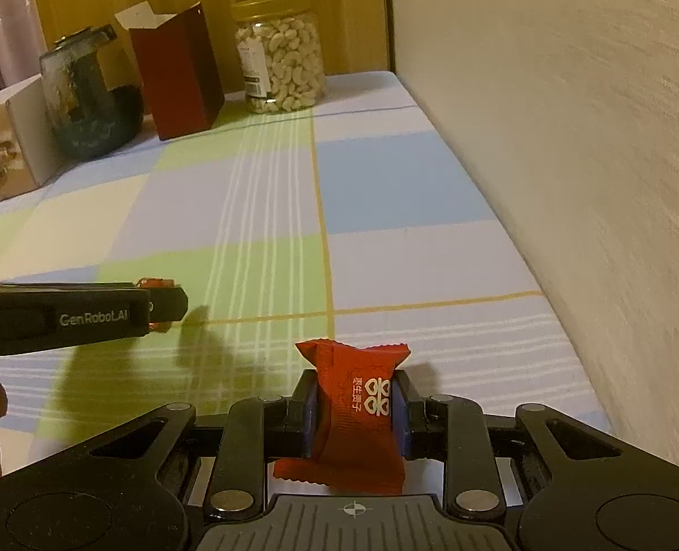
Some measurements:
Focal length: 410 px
Guess how far pixel <198, 172> is from the lens. Use a full sentence.

The distance from the camera to pixel <198, 172> is 37.9 centimetres.

Is pixel <473, 74> less than 10 centimetres from the camera? Answer yes or no.

No.

How far does pixel <666, 534> lie from the point of view of this shot? Use a full sentence.

From the lens, pixel <666, 534> is about 3.8 centimetres away.

